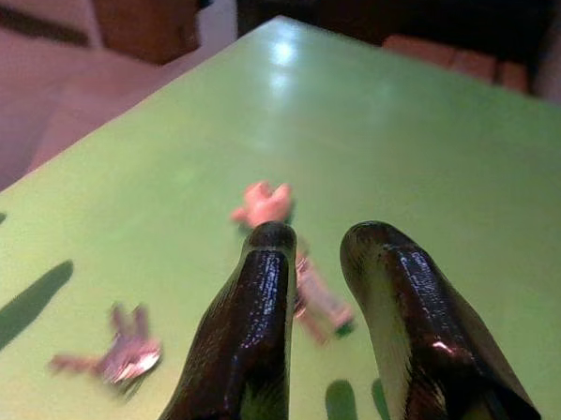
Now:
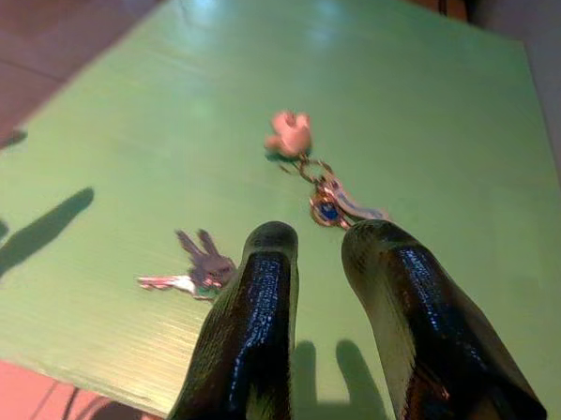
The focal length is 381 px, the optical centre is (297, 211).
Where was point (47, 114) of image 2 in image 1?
[38, 174]
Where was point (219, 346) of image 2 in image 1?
on the gripper
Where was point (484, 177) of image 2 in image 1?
[503, 269]
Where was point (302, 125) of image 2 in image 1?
[280, 196]
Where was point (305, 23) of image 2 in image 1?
[323, 91]
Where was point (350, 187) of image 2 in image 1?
[325, 270]
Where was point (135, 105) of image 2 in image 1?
[123, 168]
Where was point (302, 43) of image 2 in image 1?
[314, 110]
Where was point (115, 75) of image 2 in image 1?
[115, 138]
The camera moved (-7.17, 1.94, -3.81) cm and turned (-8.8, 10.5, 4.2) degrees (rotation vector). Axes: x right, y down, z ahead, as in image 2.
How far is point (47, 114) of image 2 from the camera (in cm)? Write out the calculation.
Match in image 1: (38, 174)
Lens distortion: small
Without the rotation = (38, 174) rotated by (8.8, -10.5, -4.2) degrees = (-94, 128)
Disparity in x = -94 − 47 = -141 px
Pixels from centre = -94 − 297 = -391 px
Depth = (focal length × move right − pixels from centre × move ahead) ÷ disparity = (381 × (-7.17) − (-391) × (-3.81)) ÷ (-141) = (-2731.77 − 1489.71) ÷ (-141) = -4221.48 ÷ (-141) = 29.9 cm
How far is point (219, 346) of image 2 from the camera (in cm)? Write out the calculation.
Match in image 1: it moves with the camera, so can't triangulate
Depth by eye ≈ 6.1 cm
